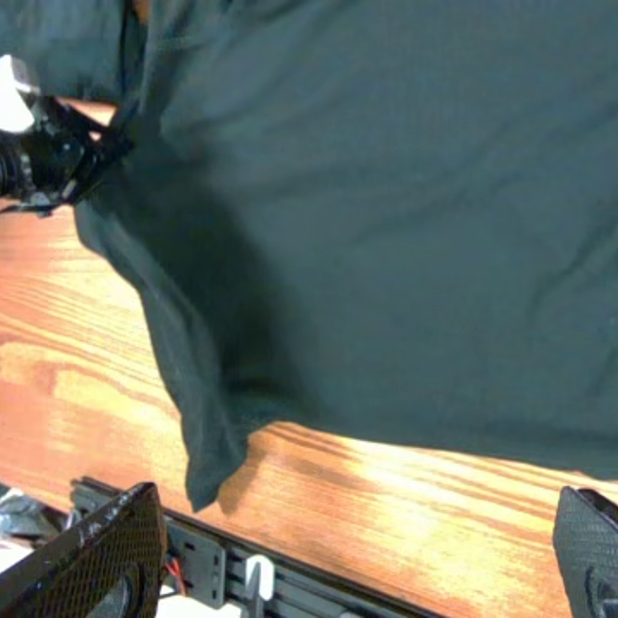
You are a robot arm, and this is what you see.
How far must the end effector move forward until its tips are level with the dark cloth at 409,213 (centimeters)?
36.4 centimeters
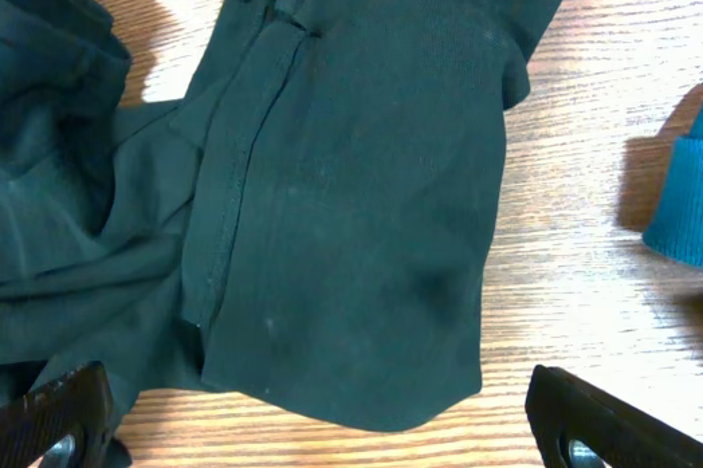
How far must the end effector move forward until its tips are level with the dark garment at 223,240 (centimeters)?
9.9 centimeters
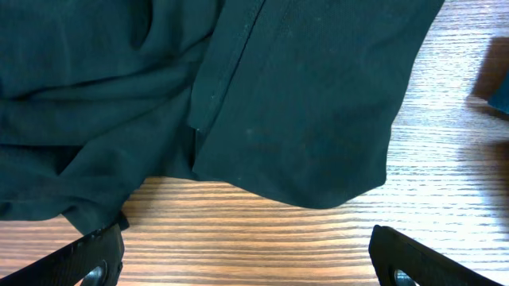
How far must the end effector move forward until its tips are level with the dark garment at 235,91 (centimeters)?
9.5 centimeters
